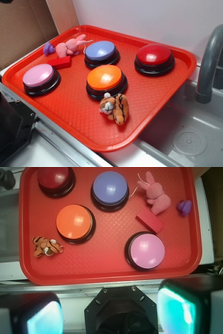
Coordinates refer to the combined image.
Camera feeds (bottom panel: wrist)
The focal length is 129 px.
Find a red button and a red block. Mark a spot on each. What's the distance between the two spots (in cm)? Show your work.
Red button: at (52, 172), depth ≈ 25.3 cm
Red block: at (149, 220), depth ≈ 27.3 cm
Difference in the image plane ≈ 22.7 cm
Depth difference = 27.3 − 25.3 = 2.0 cm
Distance = √(difference in the image plane² + depth difference²) = √(22.7² + 2.0²) = 22.8 cm
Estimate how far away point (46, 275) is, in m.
0.274
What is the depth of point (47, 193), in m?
0.271
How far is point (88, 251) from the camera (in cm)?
28.1
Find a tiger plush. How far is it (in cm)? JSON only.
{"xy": [46, 246], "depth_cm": 25.3}
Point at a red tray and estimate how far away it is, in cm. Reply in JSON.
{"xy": [109, 265], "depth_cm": 28.1}
